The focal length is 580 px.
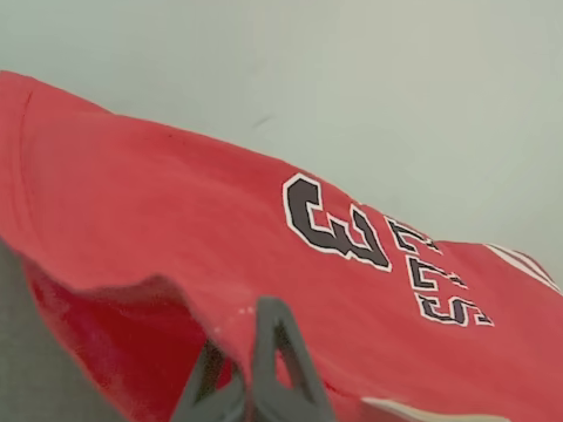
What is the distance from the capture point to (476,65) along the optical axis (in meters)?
0.525

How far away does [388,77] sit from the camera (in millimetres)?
506

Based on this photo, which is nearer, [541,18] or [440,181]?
[541,18]

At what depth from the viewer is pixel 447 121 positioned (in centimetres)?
55.0

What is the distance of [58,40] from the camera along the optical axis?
40.6 cm

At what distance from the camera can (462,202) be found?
0.615 meters

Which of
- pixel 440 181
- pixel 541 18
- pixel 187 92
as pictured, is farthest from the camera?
pixel 440 181

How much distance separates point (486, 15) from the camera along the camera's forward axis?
1.646 ft

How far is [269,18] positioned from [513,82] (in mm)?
242

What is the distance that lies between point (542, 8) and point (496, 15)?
4.3 cm

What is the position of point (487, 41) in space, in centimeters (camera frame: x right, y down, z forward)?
(17.2, -14.0, 51.5)

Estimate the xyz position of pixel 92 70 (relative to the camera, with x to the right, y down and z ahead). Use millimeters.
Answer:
(-138, -101, 425)

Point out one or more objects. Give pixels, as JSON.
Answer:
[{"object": "garment", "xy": [149, 196]}]

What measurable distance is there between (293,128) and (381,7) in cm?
11.3

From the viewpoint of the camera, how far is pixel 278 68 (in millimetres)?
471

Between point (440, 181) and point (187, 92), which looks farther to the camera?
point (440, 181)

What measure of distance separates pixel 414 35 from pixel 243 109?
150 mm

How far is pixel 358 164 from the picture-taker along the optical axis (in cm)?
54.8
